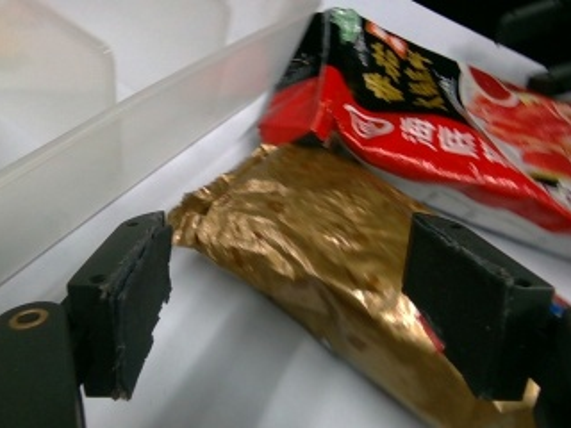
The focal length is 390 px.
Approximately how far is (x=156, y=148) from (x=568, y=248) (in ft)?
0.662

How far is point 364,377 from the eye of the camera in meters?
0.142

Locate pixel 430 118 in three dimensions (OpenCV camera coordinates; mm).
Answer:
(74, -49, 204)

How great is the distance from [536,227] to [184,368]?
0.174 m

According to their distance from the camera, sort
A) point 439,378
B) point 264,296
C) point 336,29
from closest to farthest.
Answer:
1. point 439,378
2. point 264,296
3. point 336,29

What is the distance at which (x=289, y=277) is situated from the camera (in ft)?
0.392

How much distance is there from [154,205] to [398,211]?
96mm

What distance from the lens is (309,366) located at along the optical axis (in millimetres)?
137

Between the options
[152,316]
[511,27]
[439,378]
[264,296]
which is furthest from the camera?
[511,27]

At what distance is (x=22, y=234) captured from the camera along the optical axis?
0.333 feet

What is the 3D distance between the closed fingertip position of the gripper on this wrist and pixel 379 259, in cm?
3.5

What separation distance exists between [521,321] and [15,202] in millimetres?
110

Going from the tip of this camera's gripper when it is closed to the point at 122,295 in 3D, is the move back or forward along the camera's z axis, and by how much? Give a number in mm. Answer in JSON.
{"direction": "back", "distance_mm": 49}

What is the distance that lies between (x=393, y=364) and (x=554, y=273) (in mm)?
146

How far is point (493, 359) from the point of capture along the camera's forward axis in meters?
0.072

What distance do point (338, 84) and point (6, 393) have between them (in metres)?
0.177

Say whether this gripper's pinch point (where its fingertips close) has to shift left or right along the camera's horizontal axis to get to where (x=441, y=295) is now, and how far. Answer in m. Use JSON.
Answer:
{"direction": "right", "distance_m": 0.033}

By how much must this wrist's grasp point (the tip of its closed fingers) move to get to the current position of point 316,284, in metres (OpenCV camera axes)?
(0.009, 0.014, 0.006)

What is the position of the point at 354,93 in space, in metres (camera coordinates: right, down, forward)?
(0.035, -0.063, 0.206)

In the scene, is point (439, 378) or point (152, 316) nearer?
point (152, 316)

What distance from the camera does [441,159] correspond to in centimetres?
18.3

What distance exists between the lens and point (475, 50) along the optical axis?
375 millimetres

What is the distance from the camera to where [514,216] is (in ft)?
0.631

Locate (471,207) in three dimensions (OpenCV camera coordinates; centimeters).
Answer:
(8.8, -0.3, 19.2)

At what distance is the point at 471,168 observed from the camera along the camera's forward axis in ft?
0.600

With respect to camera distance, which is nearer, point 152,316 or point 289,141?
point 152,316
